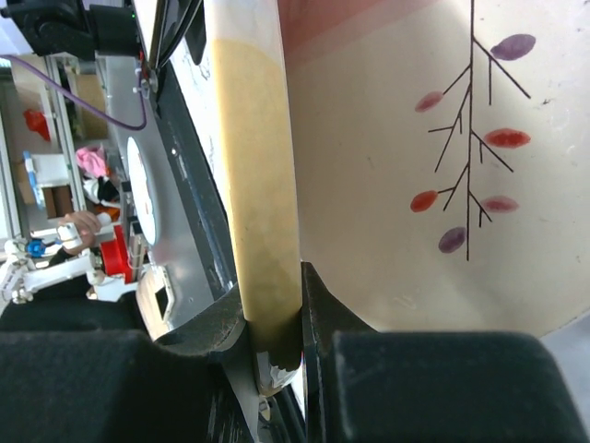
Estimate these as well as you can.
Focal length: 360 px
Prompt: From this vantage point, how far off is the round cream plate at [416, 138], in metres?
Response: About 0.146 metres.

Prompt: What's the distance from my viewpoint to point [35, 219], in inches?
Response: About 82.5 inches.

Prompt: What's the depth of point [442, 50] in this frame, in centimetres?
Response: About 12.9 centimetres.

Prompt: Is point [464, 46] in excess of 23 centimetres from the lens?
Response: No.

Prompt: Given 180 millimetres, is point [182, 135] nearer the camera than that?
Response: No.

